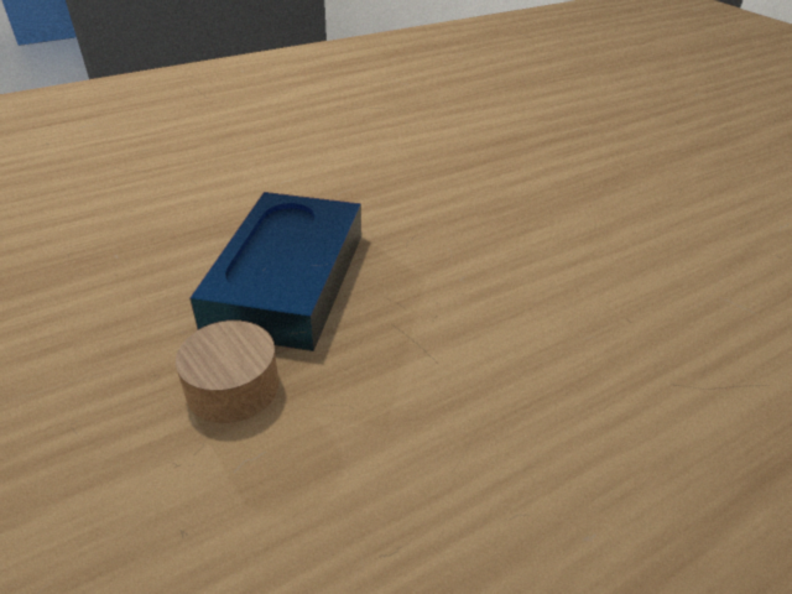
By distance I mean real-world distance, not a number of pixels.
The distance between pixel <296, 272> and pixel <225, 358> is 6.3 centimeters.
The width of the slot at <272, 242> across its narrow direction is 3.1 centimeters.
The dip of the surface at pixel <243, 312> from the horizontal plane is 89 degrees.
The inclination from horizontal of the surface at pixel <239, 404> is 90 degrees.
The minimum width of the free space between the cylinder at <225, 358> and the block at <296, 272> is 0.9 centimeters.
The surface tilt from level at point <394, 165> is 0 degrees.
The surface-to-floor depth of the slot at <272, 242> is 0.4 centimeters.
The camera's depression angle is 40 degrees.
